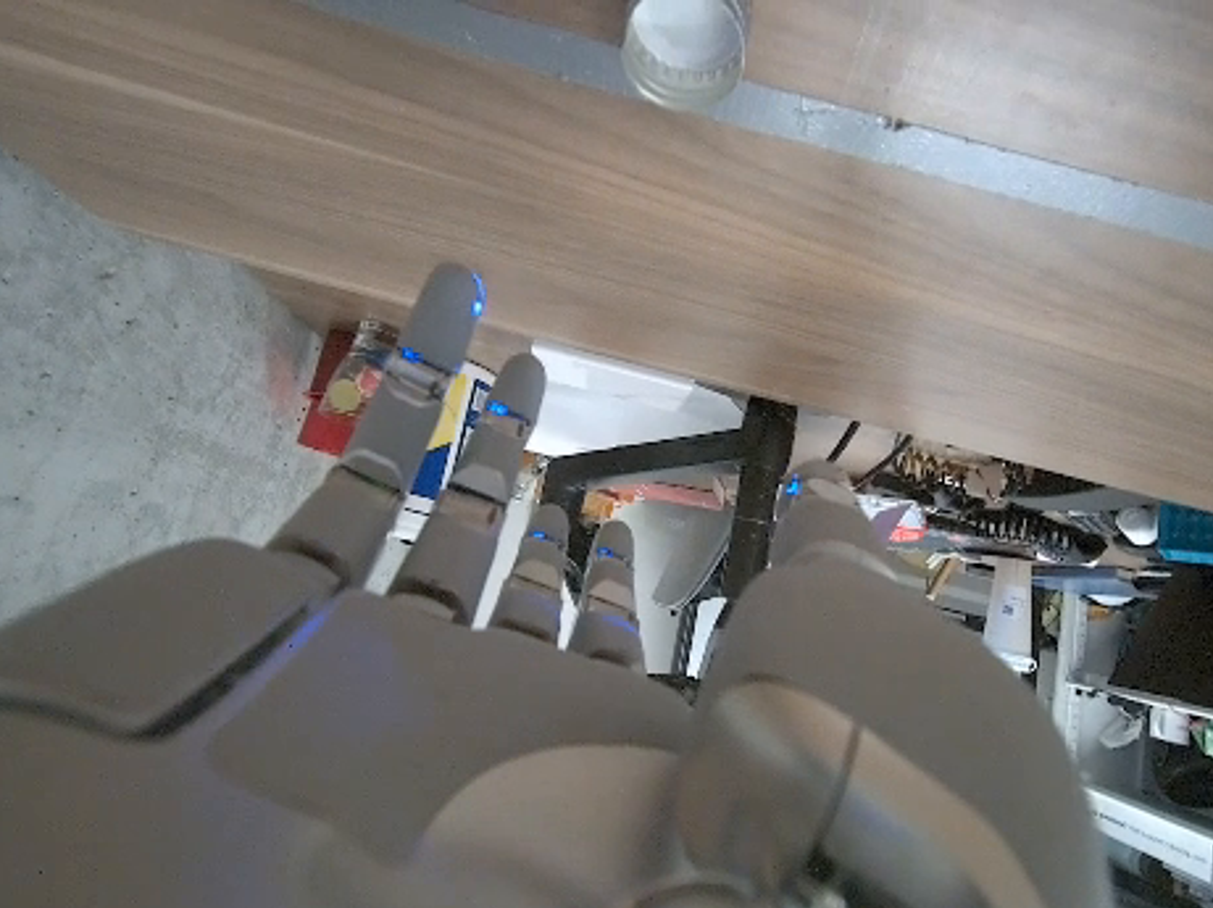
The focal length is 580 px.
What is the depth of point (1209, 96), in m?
0.164
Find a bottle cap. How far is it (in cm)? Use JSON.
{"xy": [685, 43], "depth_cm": 17.6}
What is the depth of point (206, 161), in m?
0.313
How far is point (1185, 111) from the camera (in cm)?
17.0
